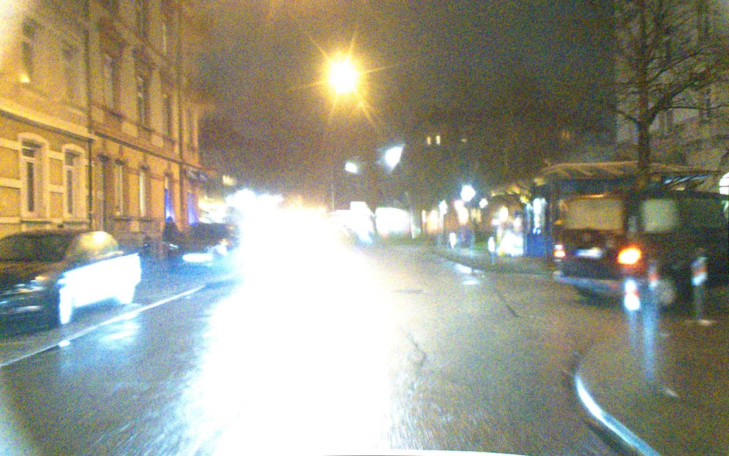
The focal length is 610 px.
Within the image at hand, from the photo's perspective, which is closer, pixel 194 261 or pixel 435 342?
pixel 435 342

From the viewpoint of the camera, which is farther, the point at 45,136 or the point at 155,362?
the point at 45,136

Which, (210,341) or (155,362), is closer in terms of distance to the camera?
(155,362)

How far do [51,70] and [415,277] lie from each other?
1226 centimetres

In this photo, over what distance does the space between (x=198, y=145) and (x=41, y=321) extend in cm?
2596

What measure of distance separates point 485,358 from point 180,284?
11.4 m

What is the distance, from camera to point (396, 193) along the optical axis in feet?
154

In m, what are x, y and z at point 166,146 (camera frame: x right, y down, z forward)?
(-9.66, -3.50, 29.06)

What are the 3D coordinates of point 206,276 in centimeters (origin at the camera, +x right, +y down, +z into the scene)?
(-520, 156, 1944)

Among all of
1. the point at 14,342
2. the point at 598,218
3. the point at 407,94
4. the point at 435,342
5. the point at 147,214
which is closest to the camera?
the point at 435,342

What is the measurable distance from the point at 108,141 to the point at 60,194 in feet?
13.9

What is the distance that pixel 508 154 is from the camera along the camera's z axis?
32112 mm

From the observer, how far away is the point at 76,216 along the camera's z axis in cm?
2017

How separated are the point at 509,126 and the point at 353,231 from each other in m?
19.8

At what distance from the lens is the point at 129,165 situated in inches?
959

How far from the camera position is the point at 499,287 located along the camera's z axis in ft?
44.5

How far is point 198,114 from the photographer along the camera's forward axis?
34.5m

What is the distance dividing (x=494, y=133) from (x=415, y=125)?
54.4 feet

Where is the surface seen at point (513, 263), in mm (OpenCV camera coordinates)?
(4683, 1208, 20082)

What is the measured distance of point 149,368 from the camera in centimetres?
662

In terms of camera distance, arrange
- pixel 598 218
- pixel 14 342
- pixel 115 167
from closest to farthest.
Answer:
1. pixel 14 342
2. pixel 598 218
3. pixel 115 167

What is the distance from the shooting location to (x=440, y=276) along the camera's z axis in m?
16.8

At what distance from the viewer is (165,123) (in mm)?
28901
